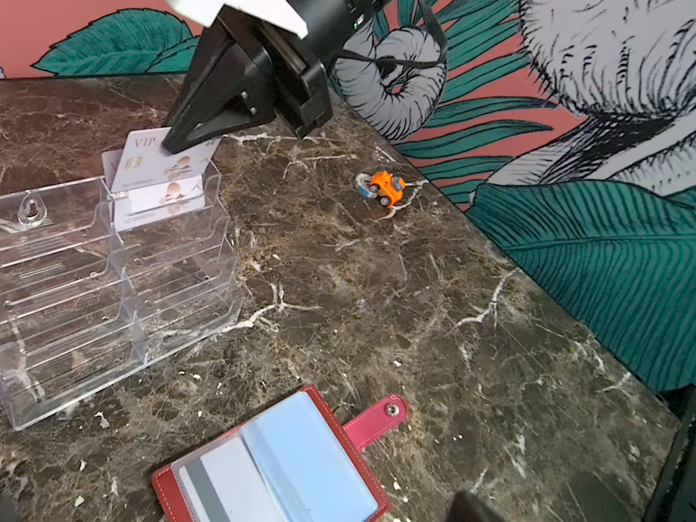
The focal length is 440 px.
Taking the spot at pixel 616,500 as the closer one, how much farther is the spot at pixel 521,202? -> around 271 millimetres
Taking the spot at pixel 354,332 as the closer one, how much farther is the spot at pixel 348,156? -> around 222 millimetres
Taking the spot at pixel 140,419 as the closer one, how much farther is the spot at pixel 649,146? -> around 381 millimetres
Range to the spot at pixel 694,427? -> around 653 millimetres
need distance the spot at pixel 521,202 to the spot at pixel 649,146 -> around 155 millimetres
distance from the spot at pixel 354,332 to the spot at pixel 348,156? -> around 307 millimetres
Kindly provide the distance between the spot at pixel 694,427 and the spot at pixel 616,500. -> around 217 millimetres
